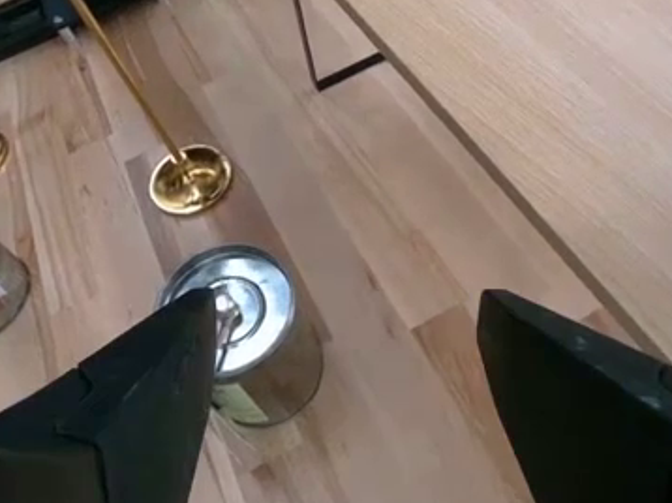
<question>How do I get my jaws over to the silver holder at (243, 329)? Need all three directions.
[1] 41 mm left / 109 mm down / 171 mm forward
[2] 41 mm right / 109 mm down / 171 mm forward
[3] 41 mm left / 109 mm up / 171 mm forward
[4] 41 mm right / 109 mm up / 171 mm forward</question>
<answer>[1]</answer>
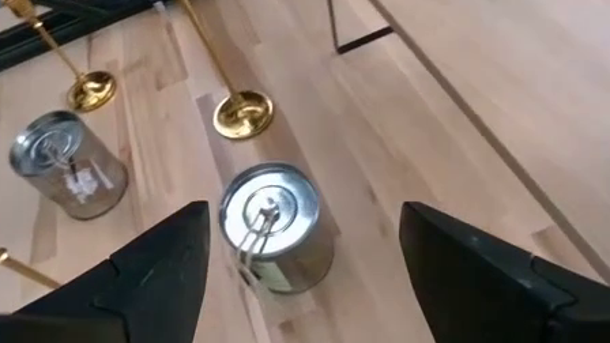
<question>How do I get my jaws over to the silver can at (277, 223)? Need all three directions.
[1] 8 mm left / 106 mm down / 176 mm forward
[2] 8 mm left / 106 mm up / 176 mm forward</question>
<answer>[1]</answer>
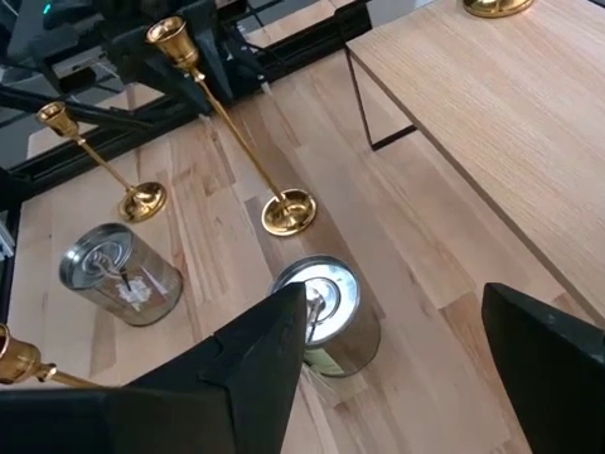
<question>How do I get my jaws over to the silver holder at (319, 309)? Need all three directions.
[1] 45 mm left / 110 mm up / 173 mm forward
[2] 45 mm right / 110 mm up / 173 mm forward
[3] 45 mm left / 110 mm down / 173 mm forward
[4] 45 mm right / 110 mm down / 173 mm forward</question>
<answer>[3]</answer>
